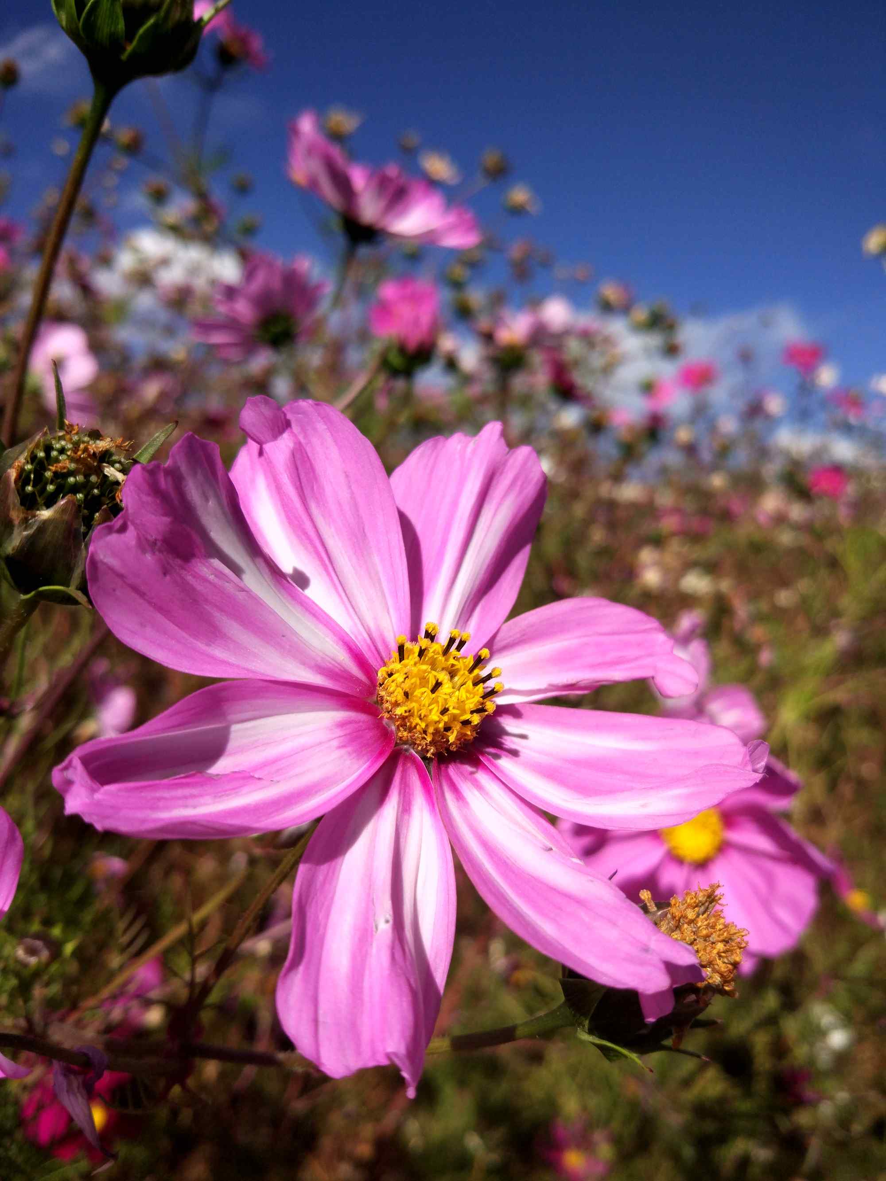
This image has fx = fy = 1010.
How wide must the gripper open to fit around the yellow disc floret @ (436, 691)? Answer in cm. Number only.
1.4
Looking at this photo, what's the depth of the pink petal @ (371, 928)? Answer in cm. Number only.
9.1
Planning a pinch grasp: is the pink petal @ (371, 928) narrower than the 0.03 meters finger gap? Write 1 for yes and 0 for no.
1
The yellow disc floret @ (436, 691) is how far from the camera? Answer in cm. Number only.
11.5
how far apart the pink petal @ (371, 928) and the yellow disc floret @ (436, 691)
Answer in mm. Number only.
31
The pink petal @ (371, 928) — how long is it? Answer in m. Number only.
0.029
